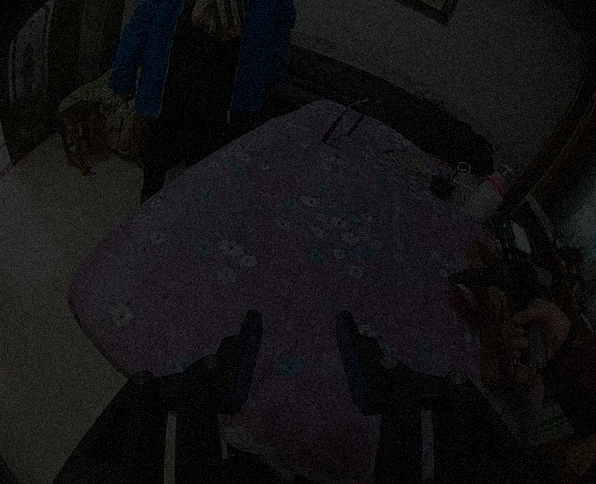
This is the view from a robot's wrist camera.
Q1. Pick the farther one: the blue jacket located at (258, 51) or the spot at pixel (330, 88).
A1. spot at pixel (330, 88)

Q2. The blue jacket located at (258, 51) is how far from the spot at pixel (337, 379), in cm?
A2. 89.2

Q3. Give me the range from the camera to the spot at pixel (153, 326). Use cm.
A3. 17.7

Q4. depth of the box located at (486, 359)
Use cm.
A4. 25.6

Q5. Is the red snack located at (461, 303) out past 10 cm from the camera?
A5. yes

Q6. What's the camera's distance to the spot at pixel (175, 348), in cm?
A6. 17.3

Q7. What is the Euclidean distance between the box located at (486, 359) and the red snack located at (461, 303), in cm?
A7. 10.9

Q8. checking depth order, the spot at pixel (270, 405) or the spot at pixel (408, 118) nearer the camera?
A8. spot at pixel (270, 405)

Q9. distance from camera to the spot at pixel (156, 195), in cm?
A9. 27.2

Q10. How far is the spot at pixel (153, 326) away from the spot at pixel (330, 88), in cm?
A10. 167.0

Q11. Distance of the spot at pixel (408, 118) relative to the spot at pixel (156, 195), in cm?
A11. 159.5

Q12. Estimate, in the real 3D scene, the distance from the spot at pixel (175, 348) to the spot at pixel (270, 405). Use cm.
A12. 9.7

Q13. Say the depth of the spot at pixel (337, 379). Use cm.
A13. 20.5

